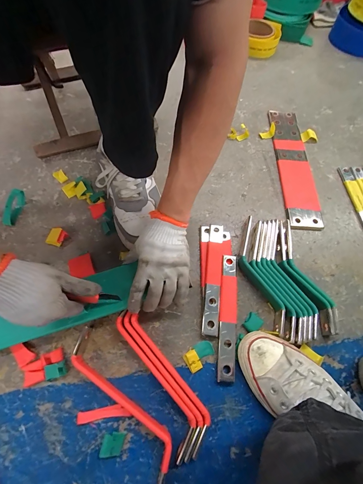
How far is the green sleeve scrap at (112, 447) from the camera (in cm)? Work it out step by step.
Edge pixels: (99, 458), (126, 433)
Physical size ≈ 5.3 cm
Apparent size = √((126 − 99)² + (458 − 433)²) = 37 px
Focal length ≈ 230 px
Depth = focal length × physical size / apparent size = 230 × 5.3 / 37 = 32.9 cm
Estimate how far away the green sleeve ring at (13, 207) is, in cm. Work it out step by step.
Edge pixels: (21, 189), (5, 225)
Physical size ≈ 8.2 cm
Apparent size = √((21 − 5)² + (225 − 189)²) = 39 px
Depth = focal length × physical size / apparent size = 230 × 8.2 / 39 = 48.4 cm
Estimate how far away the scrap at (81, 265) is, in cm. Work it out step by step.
Edge pixels: (68, 271), (92, 263)
Physical size ≈ 4.9 cm
Apparent size = √((92 − 68)² + (271 − 263)²) = 25 px
Depth = focal length × physical size / apparent size = 230 × 4.9 / 25 = 45.1 cm
